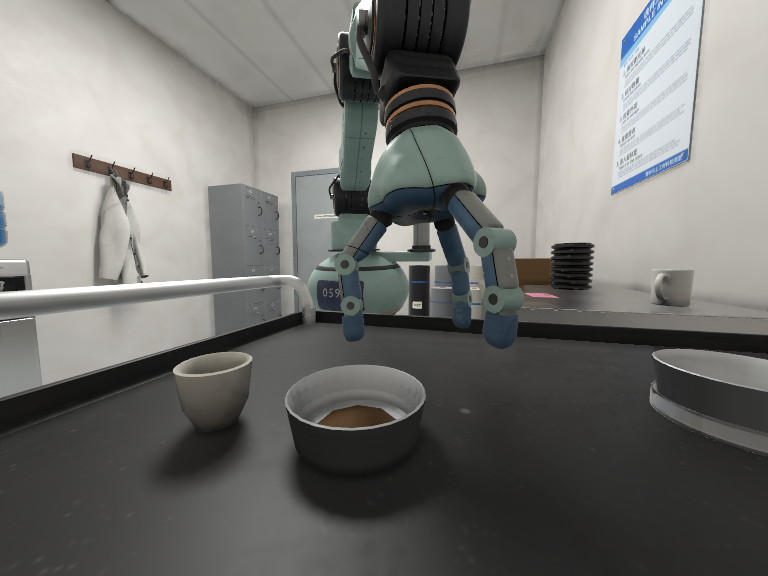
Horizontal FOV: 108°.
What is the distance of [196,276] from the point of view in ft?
9.743

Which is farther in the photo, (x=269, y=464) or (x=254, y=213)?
(x=254, y=213)

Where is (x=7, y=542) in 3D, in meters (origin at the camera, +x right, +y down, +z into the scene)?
(-0.150, 0.101, 0.111)

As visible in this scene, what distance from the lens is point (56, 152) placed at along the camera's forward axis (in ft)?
6.346

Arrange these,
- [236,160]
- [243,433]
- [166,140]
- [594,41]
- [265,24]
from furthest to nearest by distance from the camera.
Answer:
[236,160], [166,140], [265,24], [594,41], [243,433]

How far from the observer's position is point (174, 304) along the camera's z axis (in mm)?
2751

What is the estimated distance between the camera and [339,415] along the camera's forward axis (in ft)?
0.652

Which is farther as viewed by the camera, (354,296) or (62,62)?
(62,62)

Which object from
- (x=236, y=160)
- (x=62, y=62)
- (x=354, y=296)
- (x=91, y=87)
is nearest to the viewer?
(x=354, y=296)

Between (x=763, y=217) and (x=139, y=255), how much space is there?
3368 millimetres

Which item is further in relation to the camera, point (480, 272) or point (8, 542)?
point (480, 272)

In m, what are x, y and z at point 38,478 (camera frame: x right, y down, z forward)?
(-0.178, 0.098, 0.144)

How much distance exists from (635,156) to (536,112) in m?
2.034

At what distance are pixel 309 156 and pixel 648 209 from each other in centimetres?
338.7

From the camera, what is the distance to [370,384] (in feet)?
0.736

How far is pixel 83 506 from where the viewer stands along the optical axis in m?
0.127

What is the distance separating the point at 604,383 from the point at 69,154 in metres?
3.190

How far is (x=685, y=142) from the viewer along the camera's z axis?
919 mm

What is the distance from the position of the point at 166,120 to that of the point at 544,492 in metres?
3.691

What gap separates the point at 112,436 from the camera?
17.9 centimetres

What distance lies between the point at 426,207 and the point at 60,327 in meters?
2.940

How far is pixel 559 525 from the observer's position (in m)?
0.119

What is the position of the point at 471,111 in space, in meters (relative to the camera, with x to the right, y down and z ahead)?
(0.924, -1.865, 2.942)
